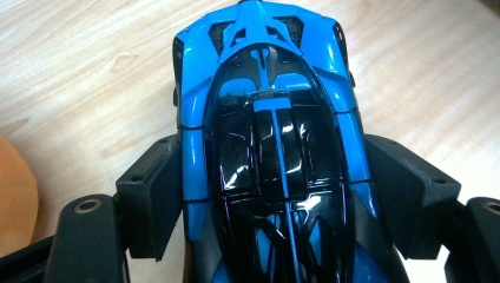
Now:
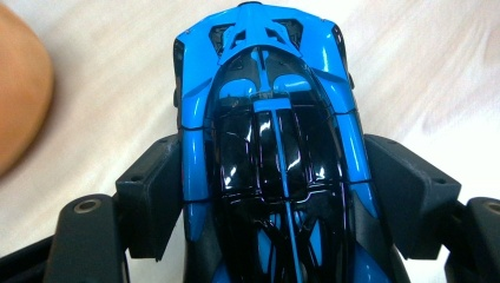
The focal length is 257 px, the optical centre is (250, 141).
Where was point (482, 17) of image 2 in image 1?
out of view
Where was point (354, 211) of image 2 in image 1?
moved
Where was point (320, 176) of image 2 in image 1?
moved
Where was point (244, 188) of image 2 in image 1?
moved
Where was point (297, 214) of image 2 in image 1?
moved
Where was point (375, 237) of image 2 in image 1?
on the gripper
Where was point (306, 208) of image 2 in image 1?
moved
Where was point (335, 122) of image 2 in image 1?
moved
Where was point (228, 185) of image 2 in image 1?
moved
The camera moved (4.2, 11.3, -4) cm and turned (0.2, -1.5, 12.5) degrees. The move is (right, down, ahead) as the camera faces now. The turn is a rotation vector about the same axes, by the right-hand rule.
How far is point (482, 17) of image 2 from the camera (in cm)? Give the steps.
In image 1: out of view, so can't triangulate
Depth ≈ 16.0 cm
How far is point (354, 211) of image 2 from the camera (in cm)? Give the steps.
In image 1: it moved, so can't triangulate
Depth ≈ 7.6 cm
